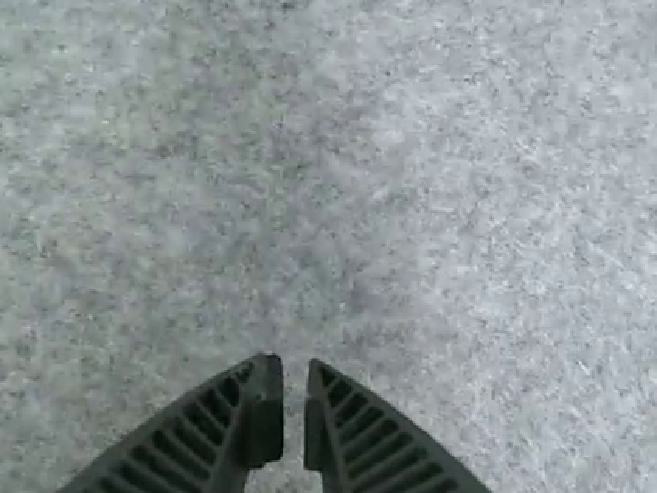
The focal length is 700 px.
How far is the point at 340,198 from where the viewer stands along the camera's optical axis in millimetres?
183

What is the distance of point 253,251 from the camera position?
0.174m

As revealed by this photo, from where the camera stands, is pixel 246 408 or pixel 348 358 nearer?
pixel 246 408

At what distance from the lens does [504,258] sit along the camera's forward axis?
191mm

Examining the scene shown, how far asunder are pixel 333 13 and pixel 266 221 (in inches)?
2.51

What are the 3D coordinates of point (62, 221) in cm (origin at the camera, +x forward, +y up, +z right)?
(16.5, 0.6, -6.2)

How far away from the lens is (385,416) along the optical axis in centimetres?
10.9

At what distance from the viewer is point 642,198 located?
0.207m

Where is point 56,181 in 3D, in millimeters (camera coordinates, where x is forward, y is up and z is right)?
(167, 15, -64)

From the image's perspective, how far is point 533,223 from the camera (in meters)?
0.196

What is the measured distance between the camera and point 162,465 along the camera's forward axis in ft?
0.318

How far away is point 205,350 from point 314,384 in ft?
0.174

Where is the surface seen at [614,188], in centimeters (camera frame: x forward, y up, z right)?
(20.5, 1.7, 8.3)

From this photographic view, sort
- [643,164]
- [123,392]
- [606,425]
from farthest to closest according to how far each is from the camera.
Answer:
[643,164] > [606,425] > [123,392]

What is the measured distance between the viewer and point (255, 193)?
0.178 m

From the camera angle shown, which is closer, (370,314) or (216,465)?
(216,465)

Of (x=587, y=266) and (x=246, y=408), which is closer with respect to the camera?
(x=246, y=408)

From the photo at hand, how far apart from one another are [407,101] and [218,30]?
2.15 inches

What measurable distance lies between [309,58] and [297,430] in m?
0.098

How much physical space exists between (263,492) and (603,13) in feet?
0.570

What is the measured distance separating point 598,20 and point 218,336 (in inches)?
5.97

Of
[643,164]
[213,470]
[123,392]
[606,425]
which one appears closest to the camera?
[213,470]

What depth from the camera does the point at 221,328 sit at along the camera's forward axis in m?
0.168
